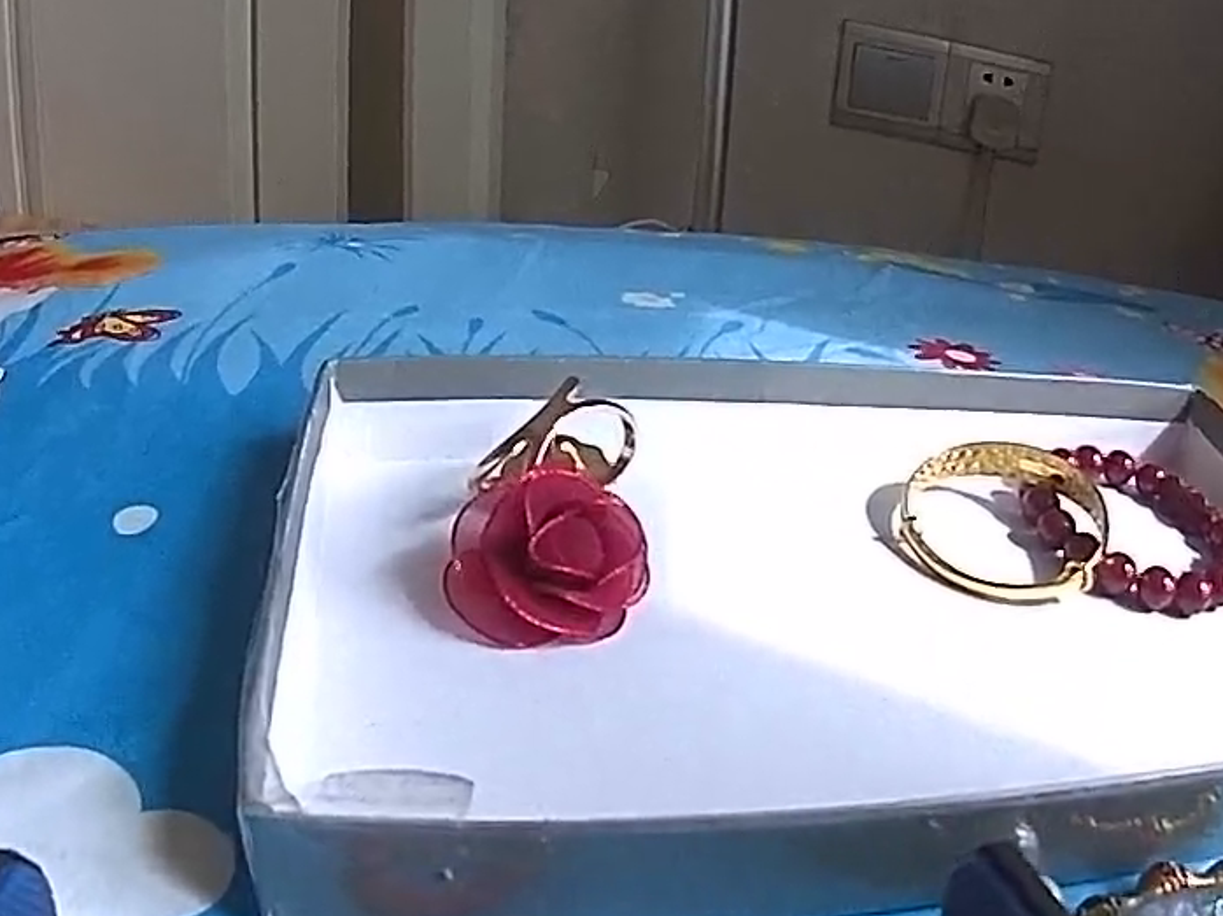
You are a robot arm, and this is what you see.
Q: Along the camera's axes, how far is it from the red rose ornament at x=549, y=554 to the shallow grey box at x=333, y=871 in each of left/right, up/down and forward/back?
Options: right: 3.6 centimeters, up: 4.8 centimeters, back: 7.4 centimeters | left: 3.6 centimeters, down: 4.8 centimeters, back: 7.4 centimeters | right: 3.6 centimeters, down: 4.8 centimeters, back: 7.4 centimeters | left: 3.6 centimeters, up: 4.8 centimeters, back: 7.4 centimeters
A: left: 3.6 centimeters, down: 4.8 centimeters, back: 7.4 centimeters
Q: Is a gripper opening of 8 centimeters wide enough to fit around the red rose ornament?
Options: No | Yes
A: Yes
